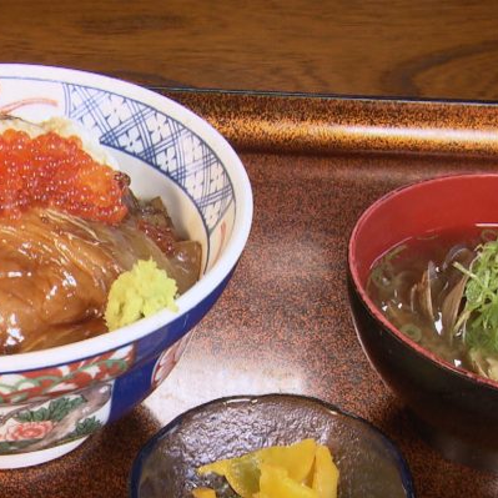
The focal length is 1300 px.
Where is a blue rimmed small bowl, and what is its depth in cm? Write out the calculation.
Position in the image: (245, 434)
Edges: (130, 482), (415, 494)
Size in pixels = √((415 − 130)² + (494 − 482)²) = 285 px
Physical size ≈ 8.5 cm
Depth = focal length × physical size ÷ size in pixels = 1300 × 8.5 ÷ 285 = 38.8 cm
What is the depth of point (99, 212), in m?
0.402
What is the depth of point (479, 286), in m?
0.415
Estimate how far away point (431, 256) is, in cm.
44.4
